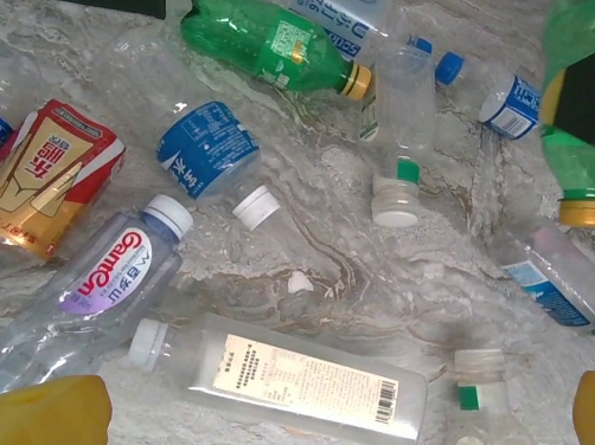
The loose white cap @ (258, 207) lies, in relation to the yellow cap @ (584, 213), on the left side of it in the image.
To line up with the white printed label, the gripper should sidestep left.
The crushed blue-labelled bottle, compared to the yellow cap @ (584, 213), appears on the left side in the image.
To reach the yellow cap @ (584, 213), the red-and-gold carton @ (37, 178) would have to move horizontally in the image, toward the right.
For the crushed blue-labelled bottle versus the white printed label in the camera frame, the vertical direction is up.
